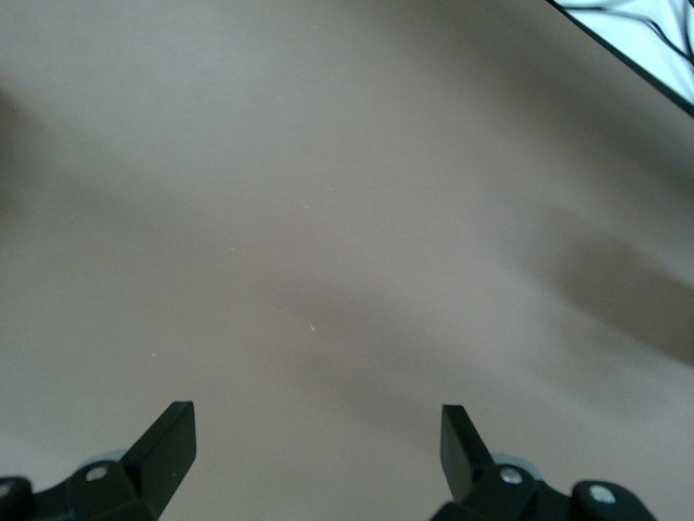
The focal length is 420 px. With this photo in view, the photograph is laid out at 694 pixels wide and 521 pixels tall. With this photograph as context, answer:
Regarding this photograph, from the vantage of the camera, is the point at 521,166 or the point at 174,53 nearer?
the point at 174,53

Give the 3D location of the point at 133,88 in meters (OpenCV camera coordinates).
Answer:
(-0.229, -0.184, 0.442)

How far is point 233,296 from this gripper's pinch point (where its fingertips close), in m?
0.349

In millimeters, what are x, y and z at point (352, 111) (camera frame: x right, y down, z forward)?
(3, -167, 464)

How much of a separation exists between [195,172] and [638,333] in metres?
0.584

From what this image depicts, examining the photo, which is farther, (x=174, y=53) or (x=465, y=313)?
(x=465, y=313)

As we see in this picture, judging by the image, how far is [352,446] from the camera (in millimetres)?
536

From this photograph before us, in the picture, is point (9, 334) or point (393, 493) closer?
point (9, 334)

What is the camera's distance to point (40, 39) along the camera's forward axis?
0.426 m

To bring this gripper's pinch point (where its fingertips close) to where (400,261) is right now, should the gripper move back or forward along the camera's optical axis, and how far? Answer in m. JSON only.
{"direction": "forward", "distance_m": 0.335}

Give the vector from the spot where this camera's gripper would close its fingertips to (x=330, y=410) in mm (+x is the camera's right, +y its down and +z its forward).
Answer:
(-14, 126, 361)

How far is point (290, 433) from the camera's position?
1.727ft

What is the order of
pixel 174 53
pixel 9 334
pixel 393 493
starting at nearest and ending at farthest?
1. pixel 174 53
2. pixel 9 334
3. pixel 393 493

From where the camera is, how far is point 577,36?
46.9 cm

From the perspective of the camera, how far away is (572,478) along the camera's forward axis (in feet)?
1.879

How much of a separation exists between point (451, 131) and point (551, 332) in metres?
0.282

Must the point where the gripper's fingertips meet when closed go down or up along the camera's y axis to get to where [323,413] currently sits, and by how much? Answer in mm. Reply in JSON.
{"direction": "down", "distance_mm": 129}

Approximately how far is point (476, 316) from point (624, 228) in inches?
8.36

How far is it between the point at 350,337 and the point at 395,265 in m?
0.102

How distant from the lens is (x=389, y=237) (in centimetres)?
49.3

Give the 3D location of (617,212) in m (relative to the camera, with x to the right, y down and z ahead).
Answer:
(0.328, -0.061, 0.510)

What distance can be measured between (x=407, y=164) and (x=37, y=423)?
0.535m

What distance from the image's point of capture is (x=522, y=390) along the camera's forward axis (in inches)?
21.34

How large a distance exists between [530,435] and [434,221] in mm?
318

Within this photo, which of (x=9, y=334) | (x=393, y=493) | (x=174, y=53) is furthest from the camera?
(x=393, y=493)

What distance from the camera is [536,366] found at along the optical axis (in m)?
0.538

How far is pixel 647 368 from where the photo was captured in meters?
0.552
